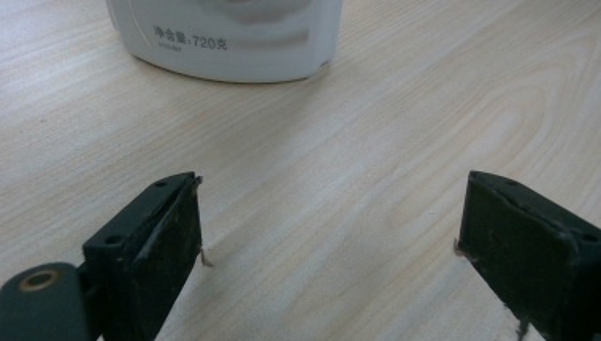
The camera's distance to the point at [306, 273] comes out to 11.9 cm.
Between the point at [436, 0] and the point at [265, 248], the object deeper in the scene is the point at [436, 0].
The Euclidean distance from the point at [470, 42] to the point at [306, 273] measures 16.6 cm.
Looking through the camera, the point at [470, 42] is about 19.7 cm away.
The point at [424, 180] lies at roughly 14.5 cm from the camera.
